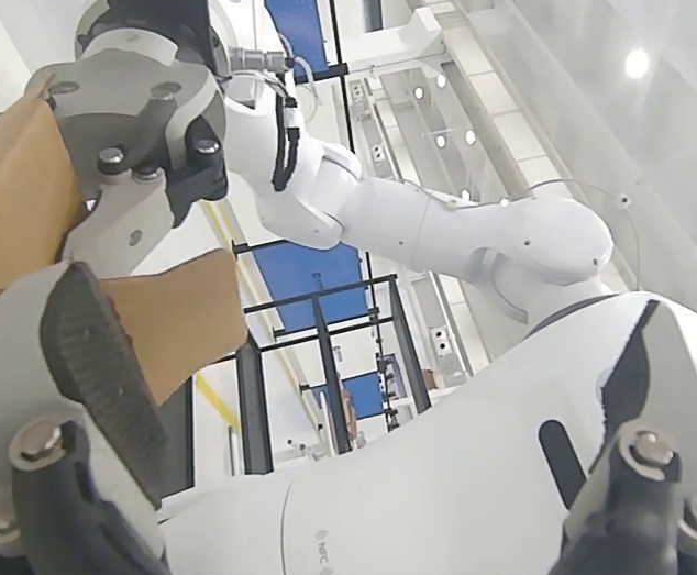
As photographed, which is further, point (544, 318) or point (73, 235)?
point (544, 318)

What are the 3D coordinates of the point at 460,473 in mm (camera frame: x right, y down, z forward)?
(91, 152, 428)

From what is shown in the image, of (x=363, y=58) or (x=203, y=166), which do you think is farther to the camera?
(x=363, y=58)

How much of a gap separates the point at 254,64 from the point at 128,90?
0.086m

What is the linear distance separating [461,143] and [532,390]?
6.257 metres

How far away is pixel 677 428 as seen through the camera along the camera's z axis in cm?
8.6

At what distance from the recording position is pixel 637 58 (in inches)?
168.85

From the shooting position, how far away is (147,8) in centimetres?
23.1

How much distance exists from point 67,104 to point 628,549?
8.19 inches

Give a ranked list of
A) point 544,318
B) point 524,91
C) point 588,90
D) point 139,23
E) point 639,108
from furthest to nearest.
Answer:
point 524,91
point 588,90
point 639,108
point 544,318
point 139,23

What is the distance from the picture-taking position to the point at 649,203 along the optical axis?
4480mm

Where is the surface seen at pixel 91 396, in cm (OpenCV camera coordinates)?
(-4.4, 1.9, 9.1)

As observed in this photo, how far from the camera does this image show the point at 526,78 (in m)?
5.585

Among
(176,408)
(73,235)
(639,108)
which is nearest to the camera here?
(73,235)

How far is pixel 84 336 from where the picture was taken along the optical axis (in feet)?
0.327

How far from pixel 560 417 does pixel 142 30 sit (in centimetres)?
36.7

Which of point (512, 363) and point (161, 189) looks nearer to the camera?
point (161, 189)

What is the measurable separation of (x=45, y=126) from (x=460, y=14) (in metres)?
7.092

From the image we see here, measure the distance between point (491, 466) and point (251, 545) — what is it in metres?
0.236

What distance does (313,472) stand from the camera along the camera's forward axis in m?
0.544

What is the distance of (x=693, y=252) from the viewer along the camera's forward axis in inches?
163.97

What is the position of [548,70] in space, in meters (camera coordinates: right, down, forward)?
(2.025, -2.200, 5.206)

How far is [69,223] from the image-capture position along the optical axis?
0.161 metres
